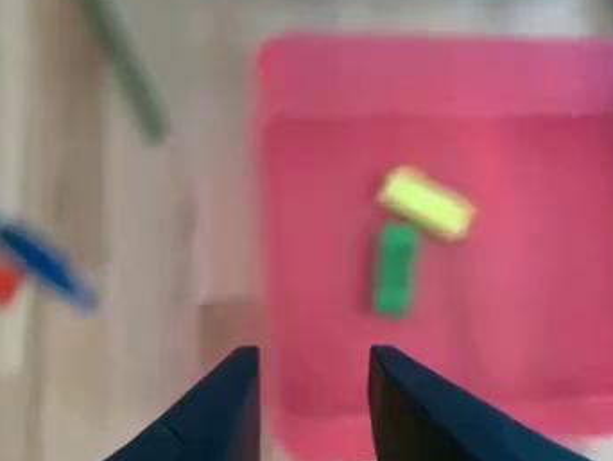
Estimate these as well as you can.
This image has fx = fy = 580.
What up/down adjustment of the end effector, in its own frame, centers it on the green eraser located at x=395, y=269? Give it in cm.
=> 5.3 cm down
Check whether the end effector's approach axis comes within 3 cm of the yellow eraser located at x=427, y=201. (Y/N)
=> N
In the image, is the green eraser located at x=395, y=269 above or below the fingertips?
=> Above
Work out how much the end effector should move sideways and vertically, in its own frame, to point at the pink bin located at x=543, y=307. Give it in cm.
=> 14.5 cm right and 7.9 cm down
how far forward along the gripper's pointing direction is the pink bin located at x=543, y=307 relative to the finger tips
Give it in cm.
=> About 20.5 cm
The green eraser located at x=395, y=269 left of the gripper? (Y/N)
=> N
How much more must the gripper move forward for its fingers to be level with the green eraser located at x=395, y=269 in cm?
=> About 19.6 cm
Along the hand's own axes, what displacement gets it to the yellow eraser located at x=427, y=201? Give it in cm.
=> 7.6 cm right, 2.0 cm down and 21.5 cm forward
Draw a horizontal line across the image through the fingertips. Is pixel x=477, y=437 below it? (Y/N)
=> Y
